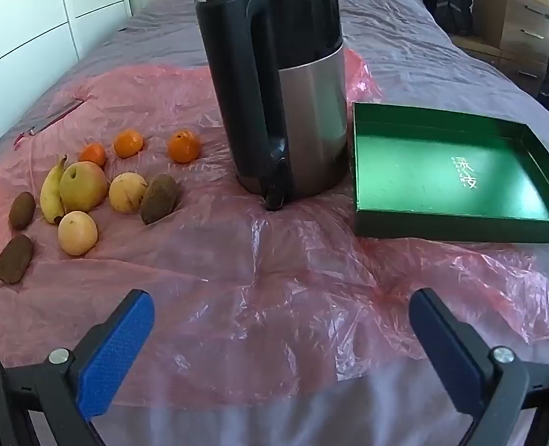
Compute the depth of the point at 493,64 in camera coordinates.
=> 117.4cm.
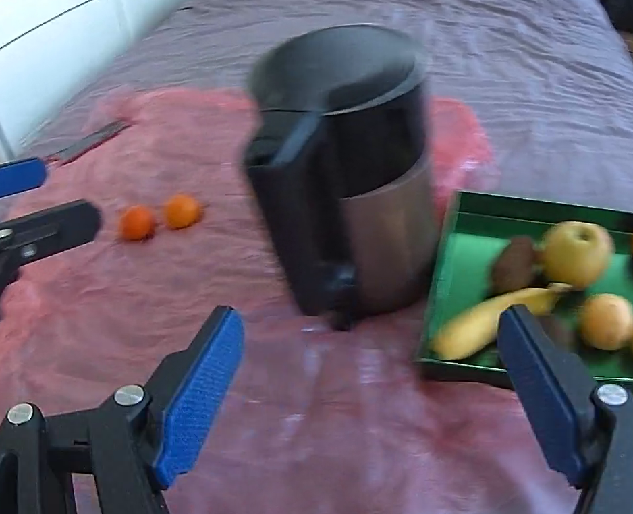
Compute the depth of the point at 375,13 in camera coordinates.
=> 100.2cm.
